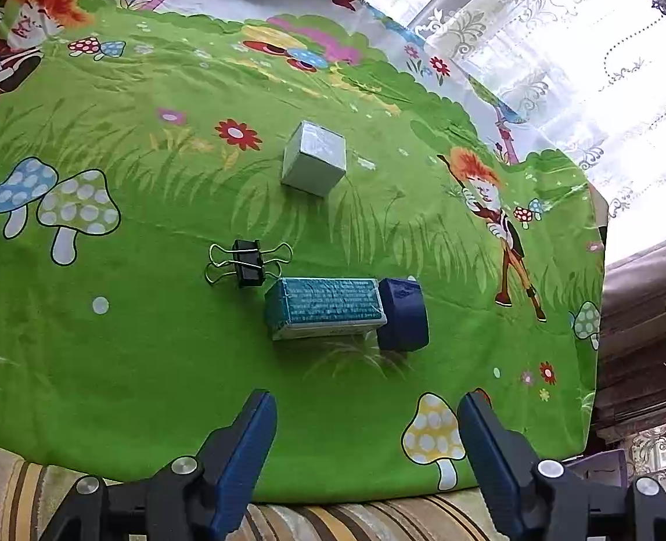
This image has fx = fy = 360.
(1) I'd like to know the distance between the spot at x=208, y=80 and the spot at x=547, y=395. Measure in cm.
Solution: Around 47 cm.
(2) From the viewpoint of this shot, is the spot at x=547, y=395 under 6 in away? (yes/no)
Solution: No.
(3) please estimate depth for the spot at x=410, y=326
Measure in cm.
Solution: Around 24 cm.
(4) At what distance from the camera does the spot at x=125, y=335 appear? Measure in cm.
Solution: Around 17 cm.
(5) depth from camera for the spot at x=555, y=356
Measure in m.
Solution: Around 0.37 m.
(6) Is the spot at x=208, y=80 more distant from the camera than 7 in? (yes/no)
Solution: Yes.
